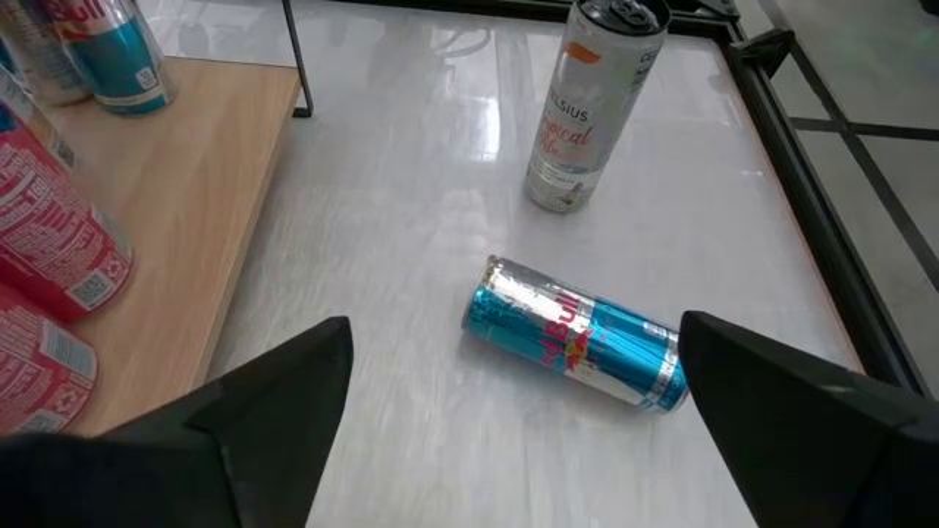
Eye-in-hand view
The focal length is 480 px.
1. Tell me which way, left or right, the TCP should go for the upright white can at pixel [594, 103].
Right
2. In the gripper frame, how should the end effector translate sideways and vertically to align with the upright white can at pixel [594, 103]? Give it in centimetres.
Right: 6.7 cm, up: 4.5 cm
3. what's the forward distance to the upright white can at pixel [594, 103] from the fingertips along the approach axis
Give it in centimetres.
~21.2 cm
